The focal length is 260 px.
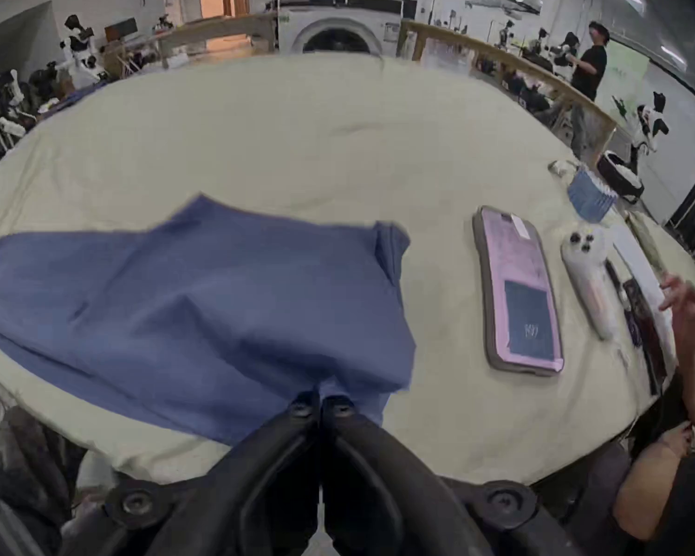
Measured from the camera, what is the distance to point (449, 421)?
145 millimetres

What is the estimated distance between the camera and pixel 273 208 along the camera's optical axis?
0.224 metres

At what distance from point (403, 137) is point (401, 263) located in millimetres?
224

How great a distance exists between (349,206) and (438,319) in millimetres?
126

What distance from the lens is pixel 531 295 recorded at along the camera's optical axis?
0.197 metres

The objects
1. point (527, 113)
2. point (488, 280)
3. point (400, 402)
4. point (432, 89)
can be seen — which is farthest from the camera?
point (527, 113)

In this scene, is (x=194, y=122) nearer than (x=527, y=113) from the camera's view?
Yes

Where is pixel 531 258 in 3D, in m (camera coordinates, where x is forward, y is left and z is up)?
(0.220, -0.181, 0.019)

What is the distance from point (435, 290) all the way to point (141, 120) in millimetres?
556

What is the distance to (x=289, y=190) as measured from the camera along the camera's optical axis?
240 millimetres

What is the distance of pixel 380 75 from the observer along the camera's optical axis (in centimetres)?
52.7

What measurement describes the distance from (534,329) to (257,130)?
0.382 metres

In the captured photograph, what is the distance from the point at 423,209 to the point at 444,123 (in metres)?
0.258

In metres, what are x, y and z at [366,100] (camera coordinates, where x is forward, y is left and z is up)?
(0.399, -0.041, 0.311)

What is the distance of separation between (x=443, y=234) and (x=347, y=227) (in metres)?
0.091

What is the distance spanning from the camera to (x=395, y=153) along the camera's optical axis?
0.299 meters

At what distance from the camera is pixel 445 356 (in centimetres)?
17.0

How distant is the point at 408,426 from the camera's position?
143 millimetres

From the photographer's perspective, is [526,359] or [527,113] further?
[527,113]

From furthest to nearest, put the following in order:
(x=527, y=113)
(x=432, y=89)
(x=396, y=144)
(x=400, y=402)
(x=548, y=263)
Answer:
(x=527, y=113), (x=432, y=89), (x=396, y=144), (x=548, y=263), (x=400, y=402)

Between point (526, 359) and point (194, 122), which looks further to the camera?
point (194, 122)

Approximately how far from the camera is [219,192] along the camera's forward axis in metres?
0.231

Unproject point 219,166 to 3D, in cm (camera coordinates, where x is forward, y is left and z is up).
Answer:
(25.4, 13.9, 12.5)
